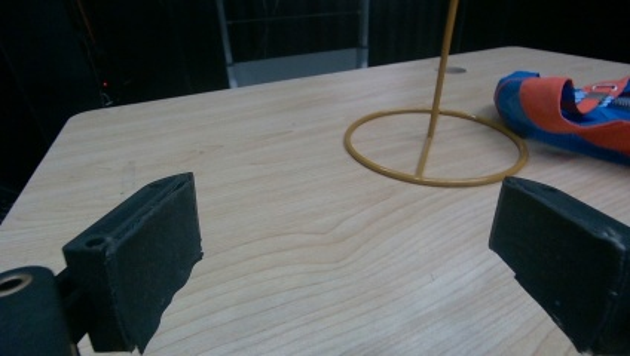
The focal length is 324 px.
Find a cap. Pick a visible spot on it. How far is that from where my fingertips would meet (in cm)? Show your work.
Where the fingertips would meet: at (342, 200), depth ≈ 11.4 cm
Cap: at (564, 111), depth ≈ 27.6 cm
Ahead = object depth - fingertip depth = 27.6 - 11.4 = 16.2 cm
Right of the fingertips ≈ 20.5 cm
Down from the fingertips ≈ -6.5 cm
Distance = sqrt(ahead^2 + right^2 + down^2) = sqrt(16.2^2 + 20.5^2 + (-6.5)^2) = 26.9 cm
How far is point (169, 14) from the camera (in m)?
1.410
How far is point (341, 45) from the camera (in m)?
1.863
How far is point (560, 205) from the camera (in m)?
0.074
